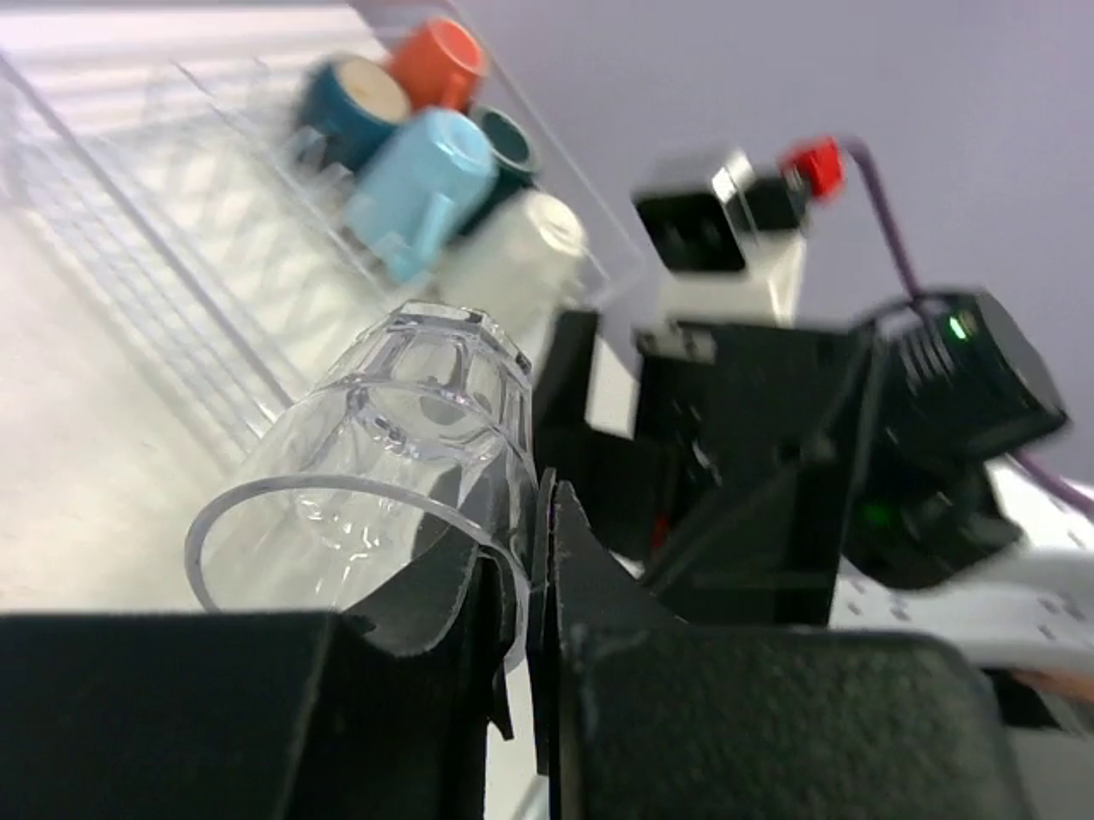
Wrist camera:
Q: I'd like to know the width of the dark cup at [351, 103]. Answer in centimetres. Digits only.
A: 7.1
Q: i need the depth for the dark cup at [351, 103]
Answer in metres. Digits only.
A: 0.496
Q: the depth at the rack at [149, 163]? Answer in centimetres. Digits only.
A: 45.6
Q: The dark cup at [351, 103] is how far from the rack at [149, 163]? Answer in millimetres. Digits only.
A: 146
